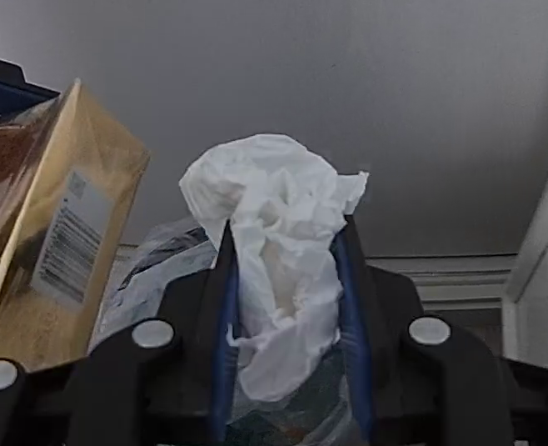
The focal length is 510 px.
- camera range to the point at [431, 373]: 7.6 cm.
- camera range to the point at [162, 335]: 8.2 cm.
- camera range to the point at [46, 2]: 36.6 cm.
